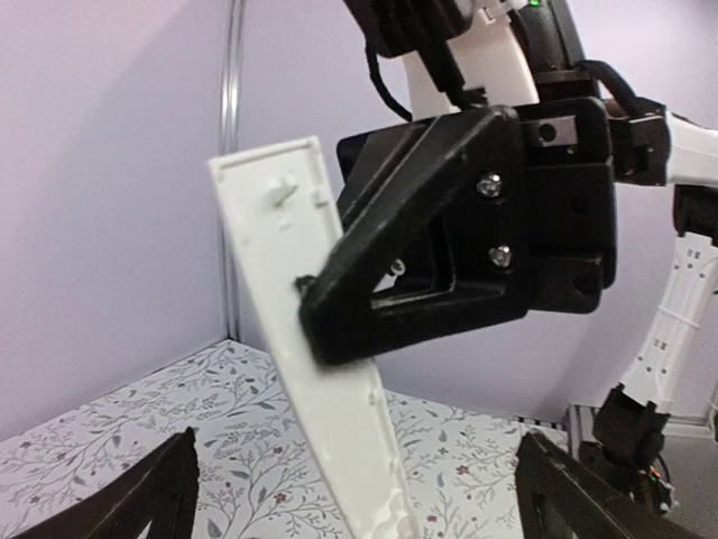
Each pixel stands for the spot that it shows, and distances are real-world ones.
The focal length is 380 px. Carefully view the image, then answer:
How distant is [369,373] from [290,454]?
0.454 m

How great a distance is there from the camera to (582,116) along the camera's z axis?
96 mm

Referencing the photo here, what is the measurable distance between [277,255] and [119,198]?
0.644m

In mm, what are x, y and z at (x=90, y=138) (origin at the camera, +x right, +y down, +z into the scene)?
(-427, -203, 491)

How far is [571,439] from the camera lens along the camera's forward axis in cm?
48.5

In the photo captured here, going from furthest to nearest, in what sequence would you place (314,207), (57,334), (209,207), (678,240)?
1. (209,207)
2. (57,334)
3. (678,240)
4. (314,207)

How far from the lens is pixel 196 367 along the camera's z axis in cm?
67.8

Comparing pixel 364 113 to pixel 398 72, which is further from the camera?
pixel 364 113

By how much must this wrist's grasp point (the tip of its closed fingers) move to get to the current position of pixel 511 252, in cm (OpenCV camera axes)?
(4.4, -5.5, 1.0)

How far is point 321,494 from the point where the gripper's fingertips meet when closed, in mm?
381

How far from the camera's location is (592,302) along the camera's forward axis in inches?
4.10

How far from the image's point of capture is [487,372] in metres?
0.638

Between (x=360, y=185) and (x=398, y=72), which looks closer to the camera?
(x=360, y=185)

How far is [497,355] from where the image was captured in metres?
0.625

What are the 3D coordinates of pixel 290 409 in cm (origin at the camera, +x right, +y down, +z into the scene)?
(-10.6, 23.0, 57.6)

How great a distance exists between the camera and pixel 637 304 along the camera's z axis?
505mm

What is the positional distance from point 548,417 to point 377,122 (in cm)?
61.2

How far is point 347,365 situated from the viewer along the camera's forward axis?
0.083 meters

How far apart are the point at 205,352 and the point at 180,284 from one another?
0.150 metres

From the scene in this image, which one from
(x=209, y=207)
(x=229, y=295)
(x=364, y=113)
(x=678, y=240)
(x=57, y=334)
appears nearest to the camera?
(x=678, y=240)

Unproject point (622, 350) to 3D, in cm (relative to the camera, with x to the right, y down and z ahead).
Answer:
(44.7, 14.4, 52.7)

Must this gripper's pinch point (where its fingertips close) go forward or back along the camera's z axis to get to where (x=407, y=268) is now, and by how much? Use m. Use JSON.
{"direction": "forward", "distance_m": 0.033}

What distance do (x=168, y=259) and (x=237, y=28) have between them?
0.520 metres

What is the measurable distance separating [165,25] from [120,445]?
71.7 centimetres

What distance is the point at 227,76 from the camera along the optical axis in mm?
731

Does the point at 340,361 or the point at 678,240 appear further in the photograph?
the point at 678,240

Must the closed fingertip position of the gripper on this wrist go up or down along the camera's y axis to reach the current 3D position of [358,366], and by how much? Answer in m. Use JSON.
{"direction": "up", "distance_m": 0.028}
